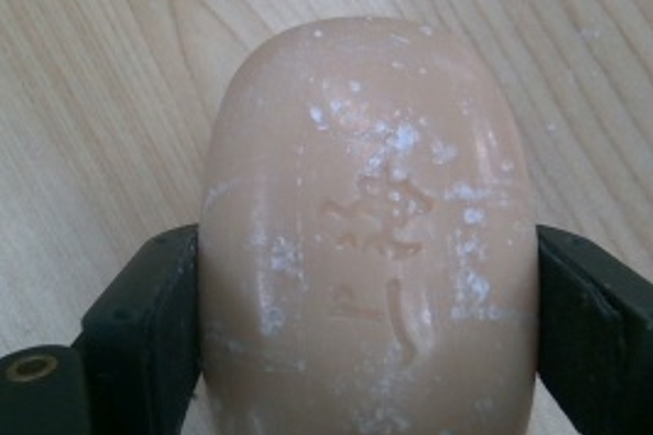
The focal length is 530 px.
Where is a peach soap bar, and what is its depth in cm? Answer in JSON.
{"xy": [368, 260], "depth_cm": 7.7}
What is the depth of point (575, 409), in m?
0.08
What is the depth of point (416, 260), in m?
0.08
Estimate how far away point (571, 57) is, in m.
0.13
